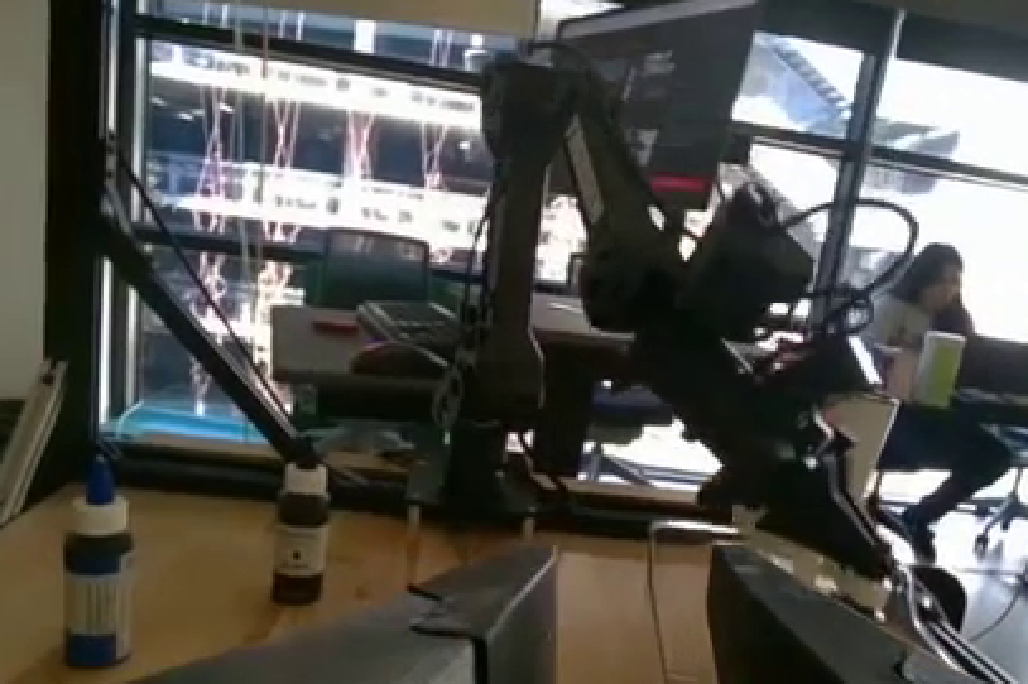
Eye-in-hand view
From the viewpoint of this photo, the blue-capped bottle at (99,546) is 0.445 metres away.
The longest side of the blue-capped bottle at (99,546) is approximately 0.118 metres.
